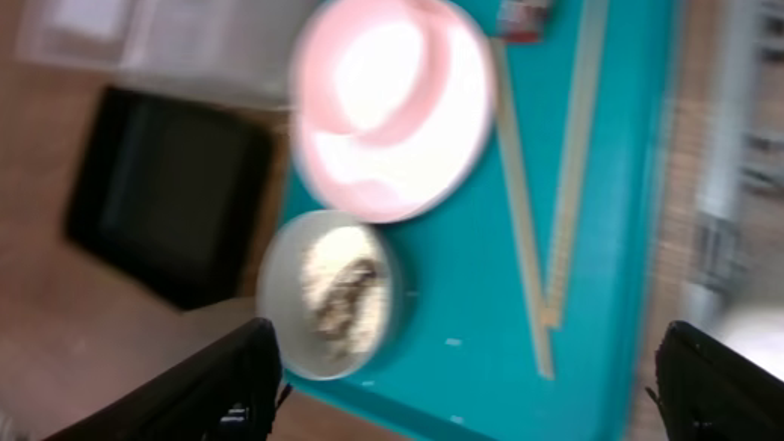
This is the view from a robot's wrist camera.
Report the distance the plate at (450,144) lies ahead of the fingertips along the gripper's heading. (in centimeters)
27.0cm

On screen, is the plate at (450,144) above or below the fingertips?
above

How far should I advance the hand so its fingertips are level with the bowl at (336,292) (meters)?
0.227m

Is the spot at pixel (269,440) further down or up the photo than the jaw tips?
down

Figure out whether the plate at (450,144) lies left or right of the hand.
left

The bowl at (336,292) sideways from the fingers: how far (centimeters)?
10.1cm to the left

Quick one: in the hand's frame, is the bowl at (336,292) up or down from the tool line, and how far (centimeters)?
17.0cm down

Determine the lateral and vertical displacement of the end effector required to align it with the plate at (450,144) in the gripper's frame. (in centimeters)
1.4cm to the left; 6.6cm down

